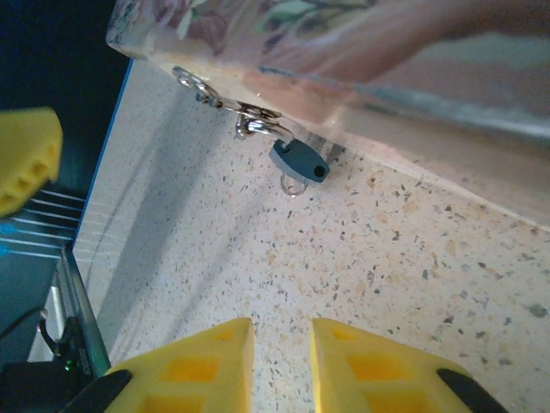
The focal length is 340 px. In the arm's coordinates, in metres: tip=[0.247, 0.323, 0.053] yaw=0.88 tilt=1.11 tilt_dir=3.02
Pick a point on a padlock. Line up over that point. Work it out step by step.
Padlock: at (298, 160)
Where the gripper would land: (370, 337)
Offset right in the picture ≈ -0.013 m
Offset up in the picture ≈ 0.071 m
Picture right, in the arm's axes = (cos(yaw), sin(yaw)) = (cos(0.88), sin(0.88)) = (0.637, 0.771)
Picture up, in the arm's axes = (-sin(yaw), cos(yaw)) = (-0.771, 0.637)
Move = offset right × picture right + offset up × picture up = -0.013 × (0.637, 0.771) + 0.071 × (-0.771, 0.637) = (-0.063, 0.035) m
Goal = tip + move = (0.247, 0.323) + (-0.063, 0.035) = (0.184, 0.358) m
Distance to move = √((-0.063)² + 0.035²) = 0.072 m
Already lined up (within 0.02 m)? 0.072 ≥ 0.02, so no
